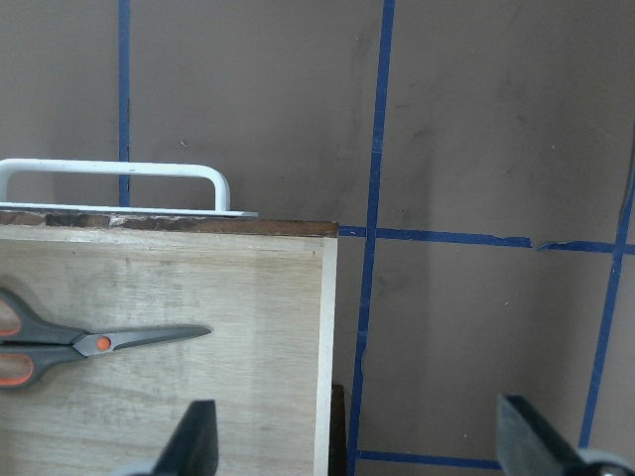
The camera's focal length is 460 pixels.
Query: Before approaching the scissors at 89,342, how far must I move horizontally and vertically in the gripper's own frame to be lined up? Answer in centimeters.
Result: left: 18.5 cm / down: 3.8 cm
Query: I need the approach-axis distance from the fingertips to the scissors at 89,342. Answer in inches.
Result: 7.0 in
